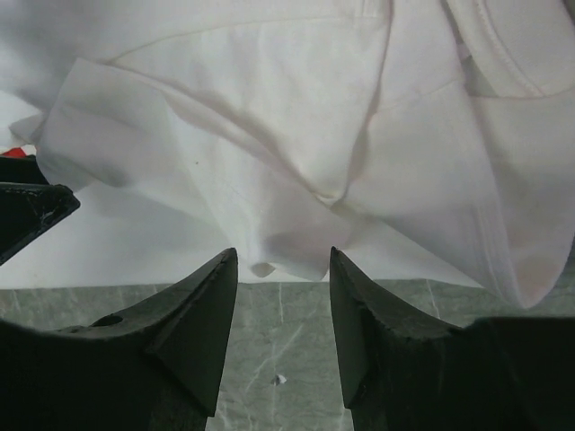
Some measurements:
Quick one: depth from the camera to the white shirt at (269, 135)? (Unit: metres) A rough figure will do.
Approximately 0.18 m.

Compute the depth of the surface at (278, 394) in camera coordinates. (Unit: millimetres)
Approximately 252 mm.

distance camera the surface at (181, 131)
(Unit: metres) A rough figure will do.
Depth: 0.18 m.

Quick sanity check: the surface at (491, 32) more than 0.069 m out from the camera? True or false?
true

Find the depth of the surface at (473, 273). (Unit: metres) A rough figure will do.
Close to 0.14 m.

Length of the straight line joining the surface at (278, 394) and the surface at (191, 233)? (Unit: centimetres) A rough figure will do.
Approximately 13 cm.

